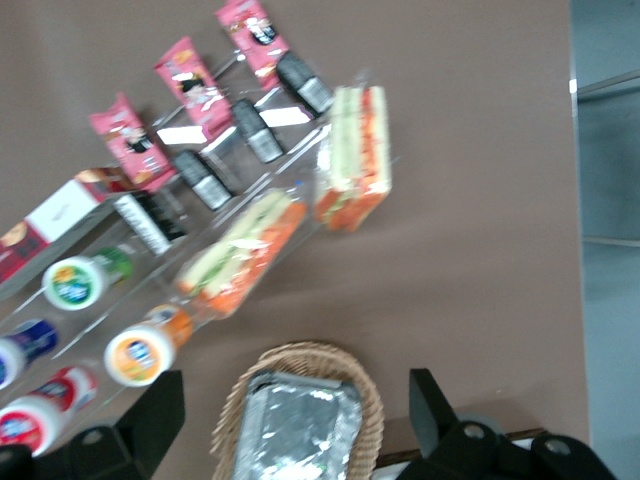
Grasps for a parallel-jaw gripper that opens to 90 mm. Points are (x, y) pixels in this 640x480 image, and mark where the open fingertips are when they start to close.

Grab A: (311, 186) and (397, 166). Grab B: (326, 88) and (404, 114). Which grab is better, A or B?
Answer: A

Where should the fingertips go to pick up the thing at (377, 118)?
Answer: [[307, 155], [405, 177]]

